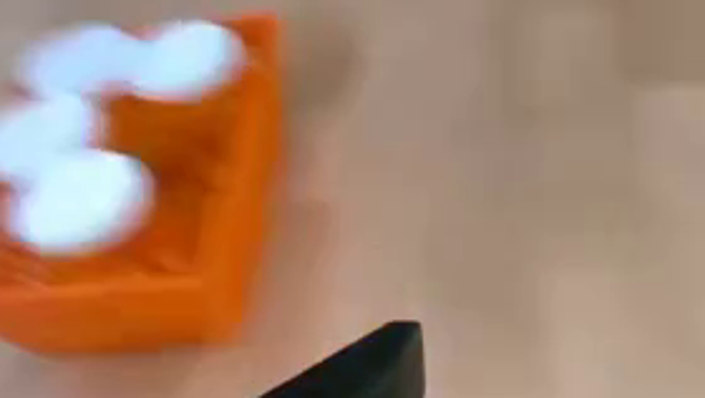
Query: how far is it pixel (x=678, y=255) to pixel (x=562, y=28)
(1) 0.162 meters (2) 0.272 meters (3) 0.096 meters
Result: (1)
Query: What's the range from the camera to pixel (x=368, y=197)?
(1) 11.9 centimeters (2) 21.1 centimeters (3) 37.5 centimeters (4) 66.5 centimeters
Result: (3)
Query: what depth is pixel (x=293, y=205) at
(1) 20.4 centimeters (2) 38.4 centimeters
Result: (2)
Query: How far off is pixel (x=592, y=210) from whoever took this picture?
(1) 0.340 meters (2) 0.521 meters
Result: (1)
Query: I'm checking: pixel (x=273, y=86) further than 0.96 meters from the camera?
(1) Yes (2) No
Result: (2)
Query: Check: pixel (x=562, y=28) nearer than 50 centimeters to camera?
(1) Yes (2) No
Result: (1)
